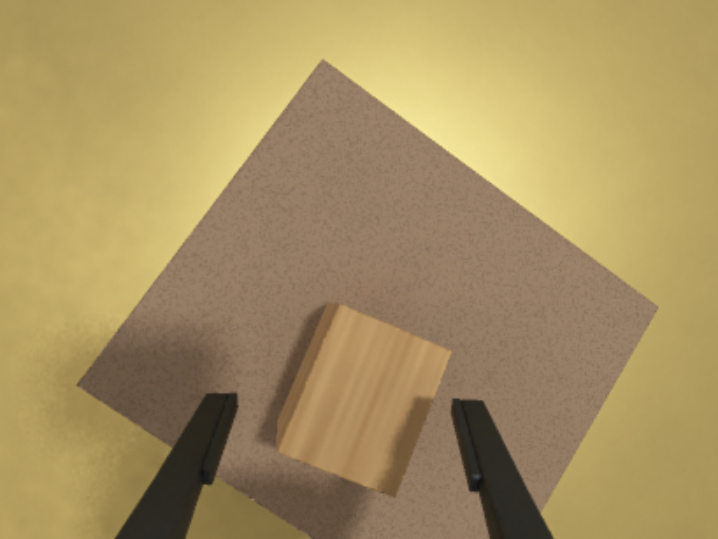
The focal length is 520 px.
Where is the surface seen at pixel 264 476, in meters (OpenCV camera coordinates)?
(-0.037, 0.081, 0.204)

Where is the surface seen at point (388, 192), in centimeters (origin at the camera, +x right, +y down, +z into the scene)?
(1.3, -3.3, 21.8)

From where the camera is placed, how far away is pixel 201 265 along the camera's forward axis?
0.672ft

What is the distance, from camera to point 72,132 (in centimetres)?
23.8

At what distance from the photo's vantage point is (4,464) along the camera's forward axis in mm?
227

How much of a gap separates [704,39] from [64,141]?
1.134 ft

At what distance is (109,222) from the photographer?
0.783ft

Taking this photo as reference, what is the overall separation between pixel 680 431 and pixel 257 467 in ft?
0.73

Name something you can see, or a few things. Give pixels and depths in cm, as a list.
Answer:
- box (406,267): 21.7 cm
- block (360,399): 16.9 cm

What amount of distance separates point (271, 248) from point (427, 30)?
0.15m

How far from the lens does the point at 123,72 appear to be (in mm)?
243

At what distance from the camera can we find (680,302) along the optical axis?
281mm

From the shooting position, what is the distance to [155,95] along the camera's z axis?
245 millimetres

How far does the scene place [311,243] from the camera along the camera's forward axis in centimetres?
21.2
